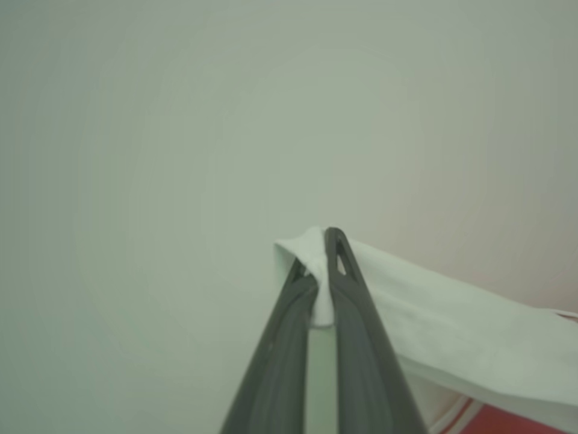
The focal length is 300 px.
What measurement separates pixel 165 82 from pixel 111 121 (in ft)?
0.20

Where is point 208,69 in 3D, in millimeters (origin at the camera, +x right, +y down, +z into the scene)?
(-74, -138, 286)

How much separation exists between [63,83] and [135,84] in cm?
5.9

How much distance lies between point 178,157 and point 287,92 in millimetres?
122

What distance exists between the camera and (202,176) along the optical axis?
29.2cm

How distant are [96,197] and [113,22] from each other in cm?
15.7

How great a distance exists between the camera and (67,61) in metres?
0.27

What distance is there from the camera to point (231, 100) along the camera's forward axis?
28.9cm

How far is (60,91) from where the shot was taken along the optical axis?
27.3 centimetres

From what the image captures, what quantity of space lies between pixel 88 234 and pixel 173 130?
0.13 m

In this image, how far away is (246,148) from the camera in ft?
0.96

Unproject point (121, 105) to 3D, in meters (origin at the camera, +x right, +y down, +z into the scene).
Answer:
(-0.149, -0.100, 0.279)

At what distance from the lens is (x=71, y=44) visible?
0.888 feet

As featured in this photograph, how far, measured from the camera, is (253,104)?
291 mm

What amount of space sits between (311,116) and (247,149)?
0.237 ft

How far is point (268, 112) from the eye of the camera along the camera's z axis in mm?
292

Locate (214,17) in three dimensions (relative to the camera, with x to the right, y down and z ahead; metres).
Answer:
(-0.068, -0.186, 0.284)

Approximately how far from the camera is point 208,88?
0.29 m
